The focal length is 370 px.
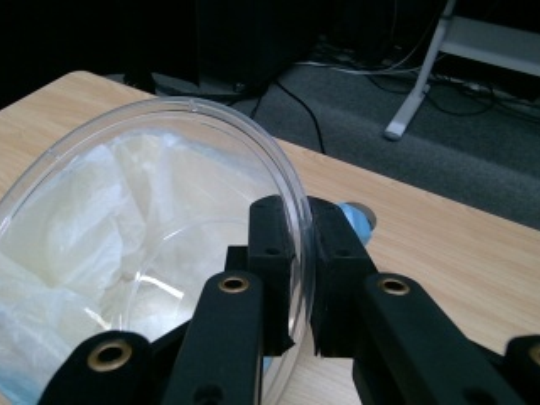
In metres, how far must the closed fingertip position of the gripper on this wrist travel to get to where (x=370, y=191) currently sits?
0.362

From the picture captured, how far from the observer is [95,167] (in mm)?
178

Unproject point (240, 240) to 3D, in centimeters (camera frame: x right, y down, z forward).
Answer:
(-1.4, 1.8, 16.9)

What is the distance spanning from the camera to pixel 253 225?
90mm

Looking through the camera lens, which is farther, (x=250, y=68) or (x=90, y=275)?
(x=250, y=68)

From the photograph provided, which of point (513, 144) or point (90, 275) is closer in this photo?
point (90, 275)

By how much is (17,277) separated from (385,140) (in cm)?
153.6

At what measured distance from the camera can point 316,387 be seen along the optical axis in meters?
0.302

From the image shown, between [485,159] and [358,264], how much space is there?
1.655m

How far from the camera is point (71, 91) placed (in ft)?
1.922

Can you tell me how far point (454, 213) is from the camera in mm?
435

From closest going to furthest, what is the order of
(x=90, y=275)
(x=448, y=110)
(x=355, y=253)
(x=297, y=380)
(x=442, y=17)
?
(x=355, y=253) → (x=90, y=275) → (x=297, y=380) → (x=442, y=17) → (x=448, y=110)

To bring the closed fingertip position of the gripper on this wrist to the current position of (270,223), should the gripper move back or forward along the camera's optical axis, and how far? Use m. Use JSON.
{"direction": "back", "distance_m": 0.022}

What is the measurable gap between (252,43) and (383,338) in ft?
5.148

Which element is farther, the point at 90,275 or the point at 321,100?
the point at 321,100

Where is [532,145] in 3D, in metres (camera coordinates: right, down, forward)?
(1.102, -0.238, 1.558)

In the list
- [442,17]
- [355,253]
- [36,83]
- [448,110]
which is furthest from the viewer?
[448,110]

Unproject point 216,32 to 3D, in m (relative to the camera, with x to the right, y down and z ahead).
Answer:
(-0.218, -0.694, 1.490)

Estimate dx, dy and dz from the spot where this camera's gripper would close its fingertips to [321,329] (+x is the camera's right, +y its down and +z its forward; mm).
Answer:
(5, 21, -32)

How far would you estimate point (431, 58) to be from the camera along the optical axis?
5.208ft

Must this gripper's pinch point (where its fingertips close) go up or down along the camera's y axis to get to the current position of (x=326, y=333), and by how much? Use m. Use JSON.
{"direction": "down", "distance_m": 0.022}

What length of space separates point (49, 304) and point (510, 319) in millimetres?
379

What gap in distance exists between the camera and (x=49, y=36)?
1.126m

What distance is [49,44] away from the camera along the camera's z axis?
1.137 m

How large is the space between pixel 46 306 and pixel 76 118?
1.512 ft

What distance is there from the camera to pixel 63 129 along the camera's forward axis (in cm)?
52.1
